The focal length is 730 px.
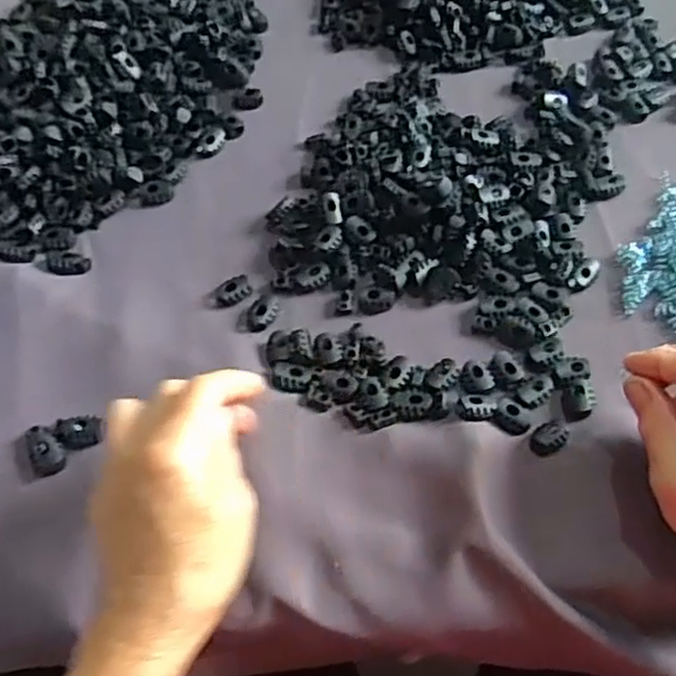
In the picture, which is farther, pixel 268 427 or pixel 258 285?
pixel 258 285

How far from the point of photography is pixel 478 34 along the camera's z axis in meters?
0.578

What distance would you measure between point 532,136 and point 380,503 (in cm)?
29.7

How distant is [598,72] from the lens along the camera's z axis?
553 millimetres

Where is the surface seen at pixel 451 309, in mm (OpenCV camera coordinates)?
(73, -18, 458)

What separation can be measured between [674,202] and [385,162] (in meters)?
0.201

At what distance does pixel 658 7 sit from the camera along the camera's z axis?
0.599m

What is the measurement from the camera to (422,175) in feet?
1.616

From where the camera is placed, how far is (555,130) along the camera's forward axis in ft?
1.686

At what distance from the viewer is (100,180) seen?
514mm

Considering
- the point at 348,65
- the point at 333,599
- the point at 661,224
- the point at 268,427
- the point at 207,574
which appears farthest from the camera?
the point at 348,65

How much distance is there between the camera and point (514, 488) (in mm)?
392

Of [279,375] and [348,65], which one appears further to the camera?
[348,65]

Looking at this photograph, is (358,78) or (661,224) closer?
(661,224)

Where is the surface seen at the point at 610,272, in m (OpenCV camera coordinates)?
(0.178, -0.042, 0.459)

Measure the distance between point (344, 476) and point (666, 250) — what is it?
0.253m

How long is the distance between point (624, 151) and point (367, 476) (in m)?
0.306

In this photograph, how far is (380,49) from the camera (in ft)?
1.929

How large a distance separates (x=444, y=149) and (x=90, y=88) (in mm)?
258

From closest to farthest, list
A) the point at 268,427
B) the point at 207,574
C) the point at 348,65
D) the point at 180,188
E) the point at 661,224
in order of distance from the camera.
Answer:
the point at 207,574 → the point at 268,427 → the point at 661,224 → the point at 180,188 → the point at 348,65

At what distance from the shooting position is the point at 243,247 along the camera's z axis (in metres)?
0.496

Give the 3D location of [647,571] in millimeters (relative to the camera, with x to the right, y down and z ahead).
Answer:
(160, 120, 364)

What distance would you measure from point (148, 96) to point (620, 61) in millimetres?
361
